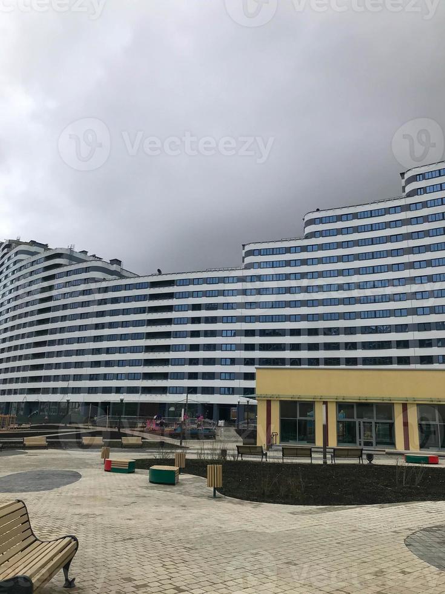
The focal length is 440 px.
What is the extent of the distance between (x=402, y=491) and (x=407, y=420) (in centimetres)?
1872

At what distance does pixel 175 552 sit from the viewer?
790 cm

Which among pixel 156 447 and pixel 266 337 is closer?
pixel 156 447

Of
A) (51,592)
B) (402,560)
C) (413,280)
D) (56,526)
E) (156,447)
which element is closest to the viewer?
(51,592)

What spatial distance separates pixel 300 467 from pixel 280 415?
1257 centimetres

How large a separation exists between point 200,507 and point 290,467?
10.9 m

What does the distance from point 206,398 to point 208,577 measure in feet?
226

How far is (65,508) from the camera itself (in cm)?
1170

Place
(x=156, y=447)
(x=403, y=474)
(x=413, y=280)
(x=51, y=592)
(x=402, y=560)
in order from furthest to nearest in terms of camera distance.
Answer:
(x=413, y=280) > (x=156, y=447) > (x=403, y=474) > (x=402, y=560) > (x=51, y=592)

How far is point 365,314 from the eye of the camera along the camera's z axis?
70812 mm

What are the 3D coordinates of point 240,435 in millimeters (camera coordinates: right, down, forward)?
(2109, 16066, 51094)

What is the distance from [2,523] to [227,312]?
72.9 m

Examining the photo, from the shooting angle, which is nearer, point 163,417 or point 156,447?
point 156,447

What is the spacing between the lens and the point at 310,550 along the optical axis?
26.9 ft

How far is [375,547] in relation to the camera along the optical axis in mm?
8477

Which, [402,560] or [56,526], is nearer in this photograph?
[402,560]

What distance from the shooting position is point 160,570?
6.89 meters

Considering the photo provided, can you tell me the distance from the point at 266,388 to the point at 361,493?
20.1m

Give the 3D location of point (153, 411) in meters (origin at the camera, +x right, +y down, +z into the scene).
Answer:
(-12.28, 20.30, 78.25)

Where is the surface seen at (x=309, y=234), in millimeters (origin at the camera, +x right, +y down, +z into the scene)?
(15325, -11092, 77875)

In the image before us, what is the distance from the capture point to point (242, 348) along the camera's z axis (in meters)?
75.6

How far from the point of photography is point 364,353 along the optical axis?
229ft

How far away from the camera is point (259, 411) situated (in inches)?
1372
